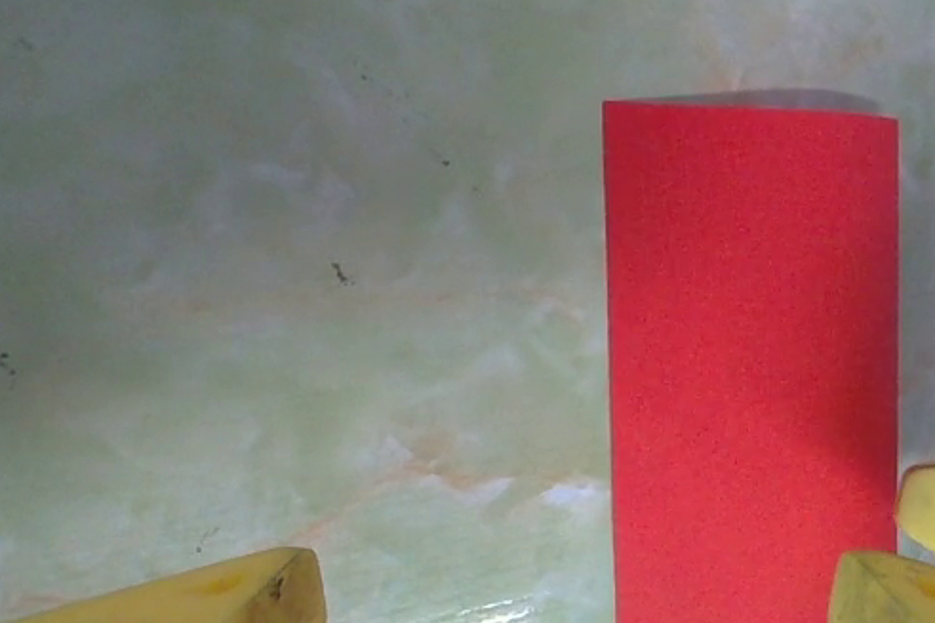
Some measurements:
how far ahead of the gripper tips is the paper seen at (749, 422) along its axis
92 millimetres.
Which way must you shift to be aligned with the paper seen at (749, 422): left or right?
Right.
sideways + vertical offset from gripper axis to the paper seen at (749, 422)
Right: 46 millimetres; down: 52 millimetres.
